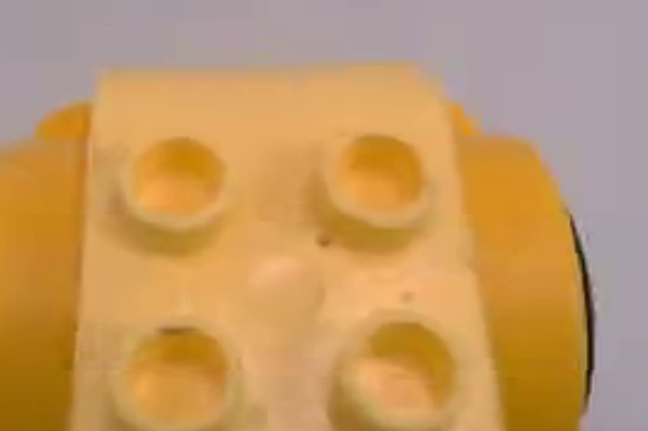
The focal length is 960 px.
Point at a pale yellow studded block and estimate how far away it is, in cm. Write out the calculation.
Position in the image: (286, 385)
Edge pixels: (79, 312), (483, 312)
Apparent size = 483 - 79 = 404 px
Actual size ≈ 3.2 cm
Distance from the camera = focal length · actual size / apparent size = 960 · 3.2 / 404 = 7.6 cm
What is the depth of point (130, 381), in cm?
7.1
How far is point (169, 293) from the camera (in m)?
0.076
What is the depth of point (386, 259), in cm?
7.8
